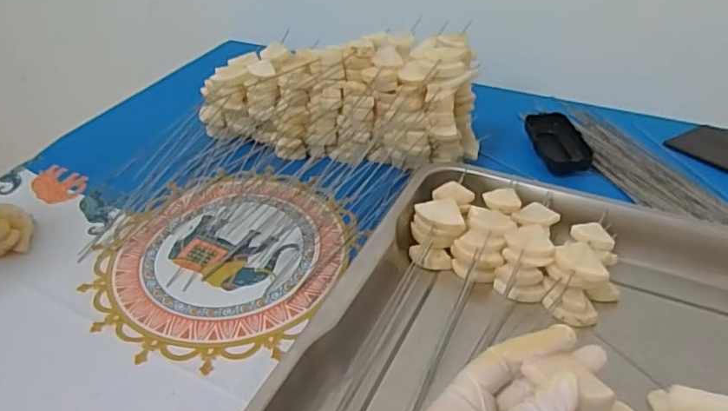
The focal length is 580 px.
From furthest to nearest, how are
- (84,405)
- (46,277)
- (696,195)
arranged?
(696,195), (46,277), (84,405)

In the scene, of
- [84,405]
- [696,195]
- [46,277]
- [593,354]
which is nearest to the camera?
[593,354]

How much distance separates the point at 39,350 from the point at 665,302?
55.0cm

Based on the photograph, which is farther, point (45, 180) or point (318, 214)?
point (45, 180)

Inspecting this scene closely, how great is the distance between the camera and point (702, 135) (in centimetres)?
76.1

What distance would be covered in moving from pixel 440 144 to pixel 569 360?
14.55 inches

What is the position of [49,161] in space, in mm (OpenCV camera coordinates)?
(-408, -58, 728)

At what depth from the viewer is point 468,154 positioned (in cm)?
67.8

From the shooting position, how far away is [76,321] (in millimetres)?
510

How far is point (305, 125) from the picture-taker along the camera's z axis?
698 mm

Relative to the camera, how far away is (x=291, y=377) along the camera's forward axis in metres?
0.41

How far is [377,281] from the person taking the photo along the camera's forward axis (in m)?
0.50

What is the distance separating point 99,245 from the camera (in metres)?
0.59

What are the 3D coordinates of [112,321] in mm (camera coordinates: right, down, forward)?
(-231, 107, 514)

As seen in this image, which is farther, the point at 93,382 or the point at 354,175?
the point at 354,175

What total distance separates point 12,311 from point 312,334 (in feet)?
0.99

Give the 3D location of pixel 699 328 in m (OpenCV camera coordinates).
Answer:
(0.280, 0.104, 0.505)

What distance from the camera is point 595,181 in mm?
692

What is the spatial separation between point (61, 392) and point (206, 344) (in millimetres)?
122

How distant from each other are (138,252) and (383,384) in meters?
0.30

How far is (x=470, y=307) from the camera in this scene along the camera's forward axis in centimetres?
53.3

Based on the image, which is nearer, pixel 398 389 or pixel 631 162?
pixel 398 389

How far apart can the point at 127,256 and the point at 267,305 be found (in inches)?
6.66
